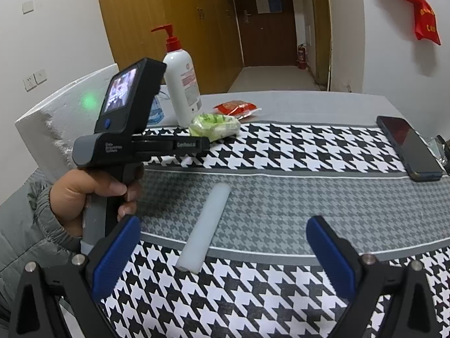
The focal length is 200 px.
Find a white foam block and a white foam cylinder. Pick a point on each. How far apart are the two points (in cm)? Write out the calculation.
White foam block: pixel (58, 129), depth ~ 20.1 cm
White foam cylinder: pixel (206, 227), depth ~ 19.3 cm
Difference across the image ~ 23.1 cm
Depth difference = 20.1 - 19.3 = 0.8 cm
Distance = sqrt(difference across the image**2 + depth difference**2) = sqrt(23.1**2 + 0.8**2) = 23.1 cm
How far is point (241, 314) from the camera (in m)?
0.127
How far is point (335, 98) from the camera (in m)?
0.393
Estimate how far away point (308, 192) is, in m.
0.215
